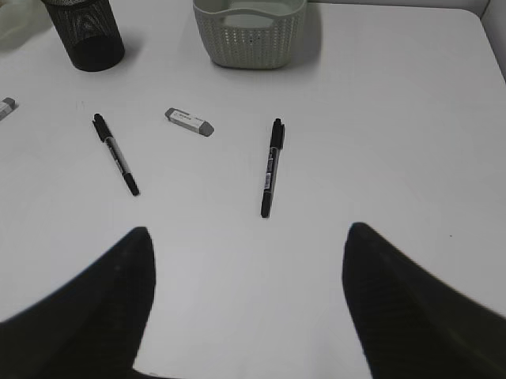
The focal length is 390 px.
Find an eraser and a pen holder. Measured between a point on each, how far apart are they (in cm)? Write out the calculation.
Eraser: at (176, 116), depth: about 48.0 cm
Pen holder: at (84, 23), depth: about 50.3 cm
Difference in the image plane: about 17.2 cm
Depth difference = 50.3 - 48.0 = 2.3 cm
Distance = sqrt(difference in the image plane^2 + depth difference^2) = sqrt(17.2^2 + 2.3^2) = 17.4 cm
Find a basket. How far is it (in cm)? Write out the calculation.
Position in the image: (247, 35)
Edge pixels: (201, 34), (300, 34)
Size in the image = 300 - 201 = 99 px
True size: about 12.9 cm
Depth = focal length * true size / size in the image = 390 * 12.9 / 99 = 50.8 cm
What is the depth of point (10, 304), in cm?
35.4
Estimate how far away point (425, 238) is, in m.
0.383
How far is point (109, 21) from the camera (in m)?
0.529
